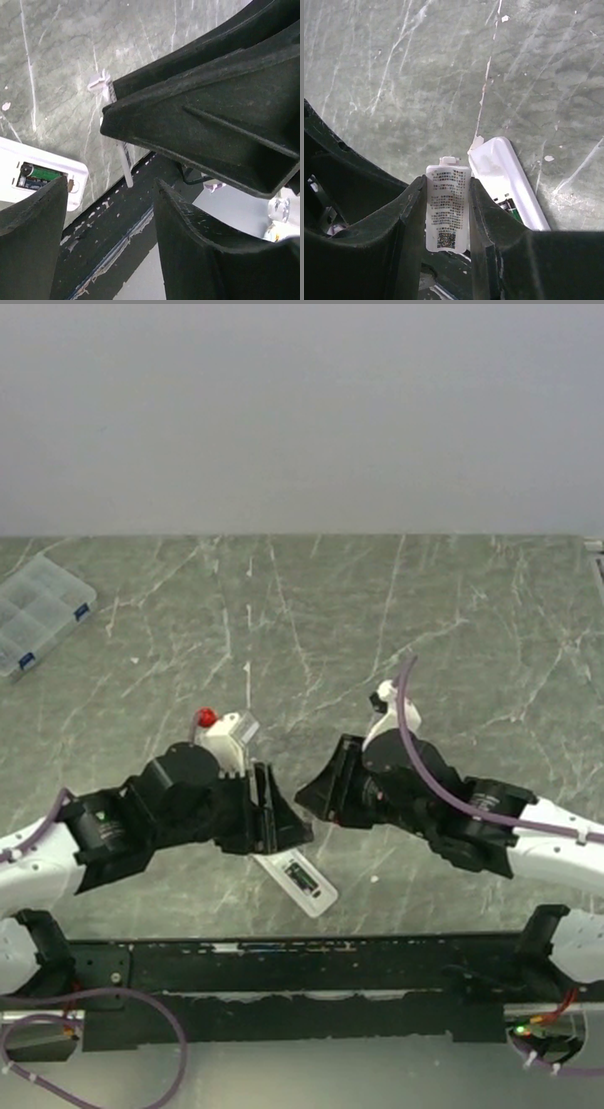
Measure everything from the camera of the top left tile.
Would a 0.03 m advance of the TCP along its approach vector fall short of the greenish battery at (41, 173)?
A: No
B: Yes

B

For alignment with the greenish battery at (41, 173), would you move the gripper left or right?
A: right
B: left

B

